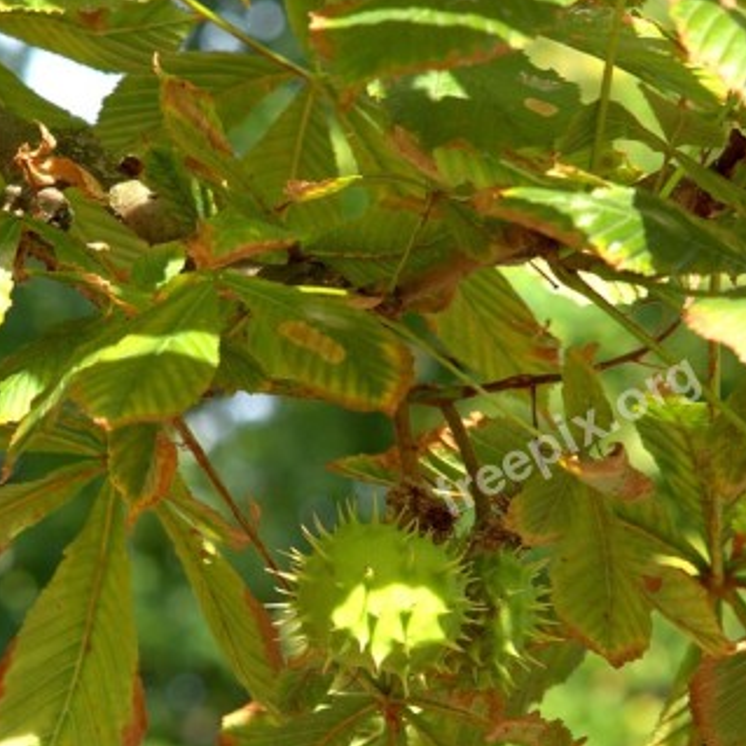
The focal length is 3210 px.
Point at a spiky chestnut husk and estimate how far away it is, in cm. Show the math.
Location: (377, 599)
Edge pixels: (288, 592), (468, 609)
Apparent size = √((468 - 288)² + (609 - 592)²) = 181 px
Physical size ≈ 5.0 cm
Distance = focal length · physical size / apparent size = 3210 · 5.0 / 181 = 88.7 cm
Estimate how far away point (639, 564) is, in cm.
89.3
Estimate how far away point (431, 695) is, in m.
0.915
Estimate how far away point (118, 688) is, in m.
0.975
